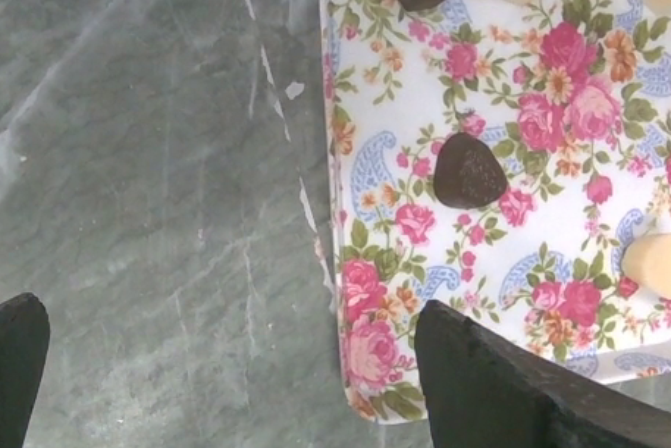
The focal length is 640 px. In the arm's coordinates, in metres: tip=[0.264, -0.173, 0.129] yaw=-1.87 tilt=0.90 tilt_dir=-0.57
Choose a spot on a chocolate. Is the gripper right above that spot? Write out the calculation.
Chocolate: at (469, 176)
Where the gripper would land: (151, 266)
Gap right in the picture ≈ 0.134 m
Gap up in the picture ≈ 0.038 m
Picture right, in the arm's axes = (cos(yaw), sin(yaw)) = (cos(-1.87), sin(-1.87)) = (-0.295, -0.956)
Picture up, in the arm's axes = (-sin(yaw), cos(yaw)) = (0.956, -0.295)
Move = gap right · picture right + gap up · picture up = 0.134 · (-0.295, -0.956) + 0.038 · (0.956, -0.295) = (-0.003, -0.139) m
Target = tip + move = (0.264, -0.173) + (-0.003, -0.139) = (0.261, -0.312) m
Distance to move = √((-0.003)² + (-0.139)²) = 0.139 m
Lined up (within 0.02 m)? 0.139 ≥ 0.02, so no
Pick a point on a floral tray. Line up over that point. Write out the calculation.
Floral tray: at (577, 78)
Where the gripper would land: (151, 266)
Gap right in the picture ≈ 0.203 m
Gap up in the picture ≈ 0.088 m
Picture right, in the arm's axes = (cos(yaw), sin(yaw)) = (cos(-1.87), sin(-1.87)) = (-0.295, -0.956)
Picture up, in the arm's axes = (-sin(yaw), cos(yaw)) = (0.956, -0.295)
Move = gap right · picture right + gap up · picture up = 0.203 · (-0.295, -0.956) + 0.088 · (0.956, -0.295) = (0.024, -0.220) m
Target = tip + move = (0.264, -0.173) + (0.024, -0.220) = (0.288, -0.393) m
Distance to move = √(0.024² + (-0.220)²) = 0.221 m
Lined up before moving (within 0.02 m)? 0.221 ≥ 0.02, so no
